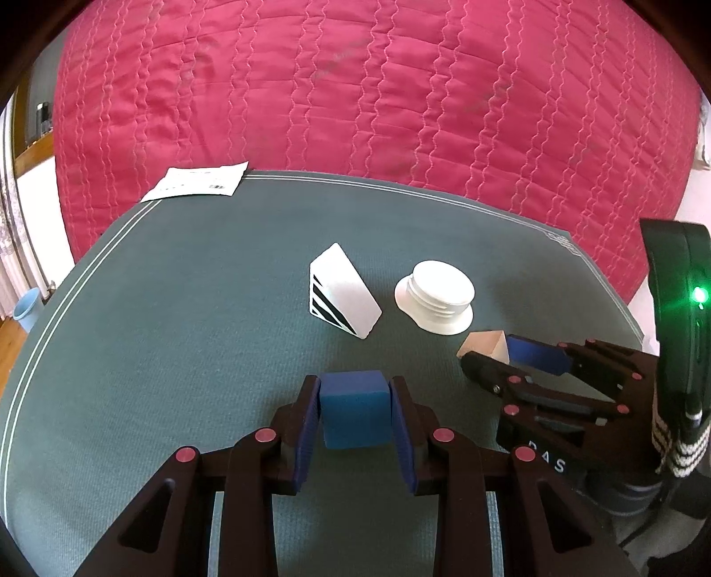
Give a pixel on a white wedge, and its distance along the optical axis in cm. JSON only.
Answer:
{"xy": [342, 291], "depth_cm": 16.9}

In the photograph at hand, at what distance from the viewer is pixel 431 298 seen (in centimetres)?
18.6

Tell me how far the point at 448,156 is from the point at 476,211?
0.338ft

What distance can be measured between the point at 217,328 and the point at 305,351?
0.203 ft

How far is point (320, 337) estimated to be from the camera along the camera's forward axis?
175 mm

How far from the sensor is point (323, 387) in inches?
4.52

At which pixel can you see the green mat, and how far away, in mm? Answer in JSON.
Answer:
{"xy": [178, 289], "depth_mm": 183}

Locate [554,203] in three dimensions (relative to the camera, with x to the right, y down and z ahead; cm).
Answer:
(39.5, -21.6, 41.0)

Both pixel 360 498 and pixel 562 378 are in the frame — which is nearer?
pixel 360 498

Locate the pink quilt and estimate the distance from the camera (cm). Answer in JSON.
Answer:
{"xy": [378, 89], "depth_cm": 30.4}

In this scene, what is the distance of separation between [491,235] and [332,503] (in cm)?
35.7

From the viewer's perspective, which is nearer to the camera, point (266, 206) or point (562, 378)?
point (562, 378)

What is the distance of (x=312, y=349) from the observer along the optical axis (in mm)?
167

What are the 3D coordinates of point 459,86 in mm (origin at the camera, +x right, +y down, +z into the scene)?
(157, -344, 291)

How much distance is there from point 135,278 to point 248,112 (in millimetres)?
307

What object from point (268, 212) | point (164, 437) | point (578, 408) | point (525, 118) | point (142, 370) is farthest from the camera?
point (525, 118)

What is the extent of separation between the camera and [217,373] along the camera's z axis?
0.143 meters

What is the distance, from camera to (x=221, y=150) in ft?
1.141

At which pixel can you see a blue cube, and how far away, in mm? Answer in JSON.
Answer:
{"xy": [353, 409], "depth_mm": 110}

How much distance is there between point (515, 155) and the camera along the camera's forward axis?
1.181ft

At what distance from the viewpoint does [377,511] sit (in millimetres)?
105

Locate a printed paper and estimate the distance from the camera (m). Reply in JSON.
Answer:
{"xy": [198, 182], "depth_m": 0.308}
